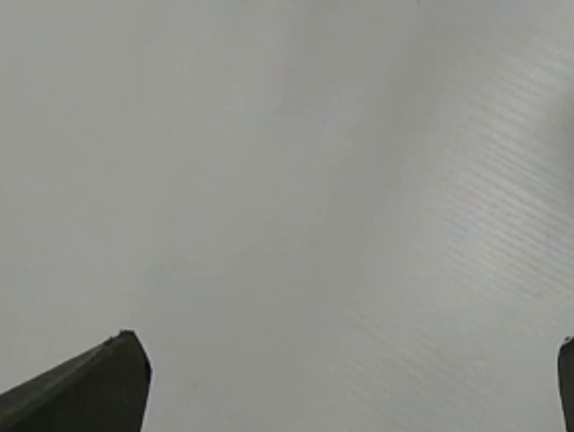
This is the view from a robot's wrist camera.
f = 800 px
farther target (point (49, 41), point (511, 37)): Point (49, 41)
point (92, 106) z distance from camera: 39.5 cm
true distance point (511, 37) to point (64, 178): 23.5 cm
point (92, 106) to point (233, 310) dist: 11.8 cm
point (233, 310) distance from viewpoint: 38.1 cm
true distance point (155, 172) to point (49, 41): 8.3 cm
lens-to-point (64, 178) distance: 41.4 cm
